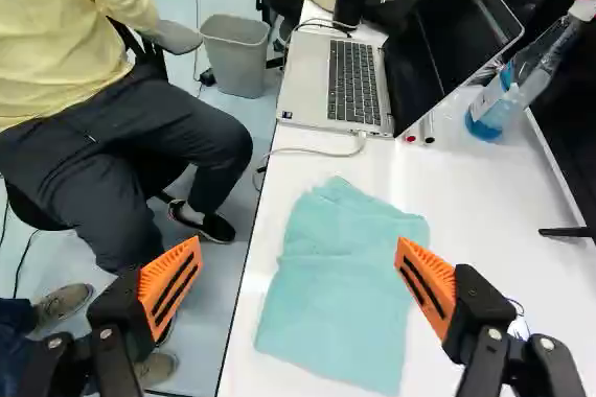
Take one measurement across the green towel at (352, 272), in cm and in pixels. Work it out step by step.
True span ~ 23.4 cm
Edge pixels: (323, 375), (374, 199)
Span in the image = sqrt((374 - 323)**2 + (375 - 199)**2) = 183 px
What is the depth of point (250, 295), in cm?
30.8
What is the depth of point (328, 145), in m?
0.447
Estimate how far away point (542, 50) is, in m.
0.384
